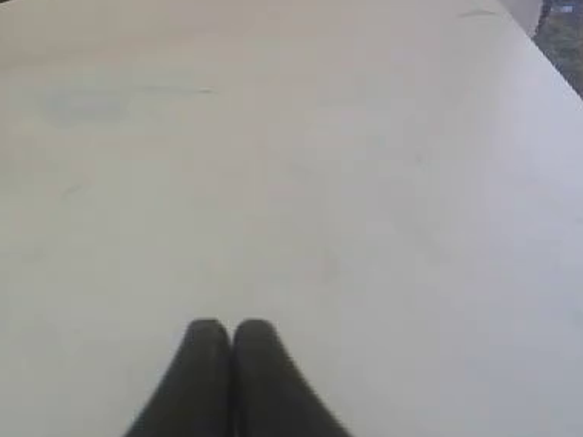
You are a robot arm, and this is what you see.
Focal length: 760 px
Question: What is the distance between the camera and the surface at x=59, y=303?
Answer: 326mm

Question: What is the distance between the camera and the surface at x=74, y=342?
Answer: 311mm

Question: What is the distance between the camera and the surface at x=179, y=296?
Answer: 335mm

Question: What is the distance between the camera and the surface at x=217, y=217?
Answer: 379mm

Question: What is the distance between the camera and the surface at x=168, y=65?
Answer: 498mm

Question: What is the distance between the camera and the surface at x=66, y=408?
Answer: 286mm

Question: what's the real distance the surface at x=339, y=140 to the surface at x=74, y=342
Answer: 200mm

